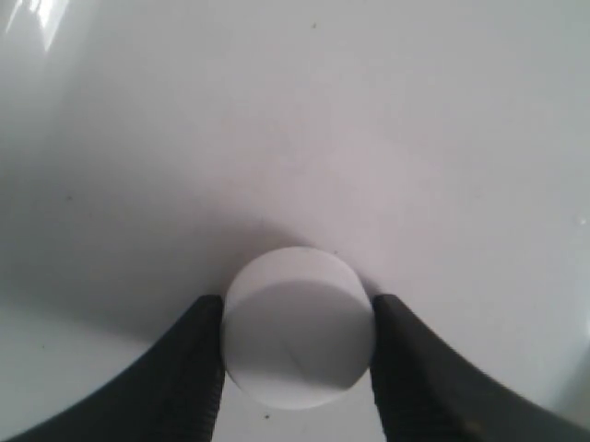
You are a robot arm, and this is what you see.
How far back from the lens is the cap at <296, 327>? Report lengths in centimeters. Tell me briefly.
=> Relative to the camera, the cap at <296, 327> sits at a depth of 10.0 cm.
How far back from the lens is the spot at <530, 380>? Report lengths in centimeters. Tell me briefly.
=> Relative to the camera, the spot at <530, 380> sits at a depth of 13.0 cm.
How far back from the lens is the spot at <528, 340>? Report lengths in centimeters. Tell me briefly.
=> Relative to the camera, the spot at <528, 340> sits at a depth of 12.7 cm.
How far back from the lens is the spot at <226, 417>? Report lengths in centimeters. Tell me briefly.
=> Relative to the camera, the spot at <226, 417> sits at a depth of 8.4 cm.
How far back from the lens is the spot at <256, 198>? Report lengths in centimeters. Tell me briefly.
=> Relative to the camera, the spot at <256, 198> sits at a depth of 12.1 cm.
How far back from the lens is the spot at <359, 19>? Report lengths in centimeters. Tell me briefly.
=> Relative to the camera, the spot at <359, 19> sits at a depth of 11.3 cm.
